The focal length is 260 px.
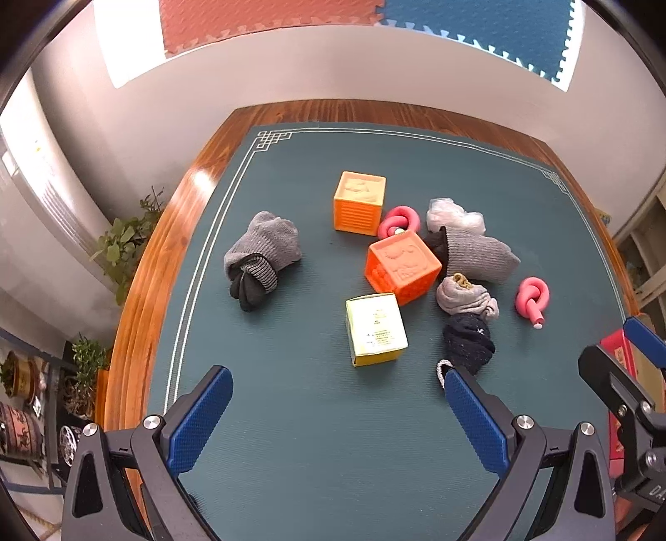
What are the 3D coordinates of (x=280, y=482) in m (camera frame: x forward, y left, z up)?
(0.184, 0.052, -0.178)

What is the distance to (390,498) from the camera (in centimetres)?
17.6

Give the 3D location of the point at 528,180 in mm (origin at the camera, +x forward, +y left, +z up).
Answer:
(389, -403, 232)

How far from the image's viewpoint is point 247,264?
0.774 feet

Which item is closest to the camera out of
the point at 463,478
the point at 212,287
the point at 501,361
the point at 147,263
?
the point at 463,478

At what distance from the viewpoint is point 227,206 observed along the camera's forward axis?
0.341m

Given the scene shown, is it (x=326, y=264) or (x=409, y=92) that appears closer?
(x=326, y=264)

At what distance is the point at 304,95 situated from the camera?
52.9 cm

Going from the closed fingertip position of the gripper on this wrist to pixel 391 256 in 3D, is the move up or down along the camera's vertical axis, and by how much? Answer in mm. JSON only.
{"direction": "up", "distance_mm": 67}

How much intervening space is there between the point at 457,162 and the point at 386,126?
0.170 meters

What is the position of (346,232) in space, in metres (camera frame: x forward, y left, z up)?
(0.312, -0.013, 0.072)

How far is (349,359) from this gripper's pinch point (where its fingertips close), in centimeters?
11.5

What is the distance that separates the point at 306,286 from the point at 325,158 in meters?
0.245

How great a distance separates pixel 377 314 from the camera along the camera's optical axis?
21.4 centimetres

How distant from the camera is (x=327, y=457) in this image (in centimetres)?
19.7

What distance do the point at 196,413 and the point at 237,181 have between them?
0.385 meters

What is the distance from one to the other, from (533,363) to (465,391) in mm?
235

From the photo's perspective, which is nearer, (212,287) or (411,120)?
(212,287)

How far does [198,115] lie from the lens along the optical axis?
545 mm

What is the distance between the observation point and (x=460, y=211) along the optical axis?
0.265m

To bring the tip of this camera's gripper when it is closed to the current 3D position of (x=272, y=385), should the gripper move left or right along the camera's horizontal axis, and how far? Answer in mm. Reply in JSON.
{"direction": "left", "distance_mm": 61}

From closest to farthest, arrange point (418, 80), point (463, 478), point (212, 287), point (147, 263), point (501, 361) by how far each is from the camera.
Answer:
point (463, 478)
point (501, 361)
point (212, 287)
point (147, 263)
point (418, 80)

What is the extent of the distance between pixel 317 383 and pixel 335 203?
19.1 centimetres

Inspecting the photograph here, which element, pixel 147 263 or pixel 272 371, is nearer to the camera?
pixel 272 371

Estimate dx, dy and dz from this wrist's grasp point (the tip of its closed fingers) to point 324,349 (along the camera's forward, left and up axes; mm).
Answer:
(115, 12, -23)

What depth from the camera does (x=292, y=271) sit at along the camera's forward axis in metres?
0.287

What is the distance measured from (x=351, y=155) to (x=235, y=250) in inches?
10.57
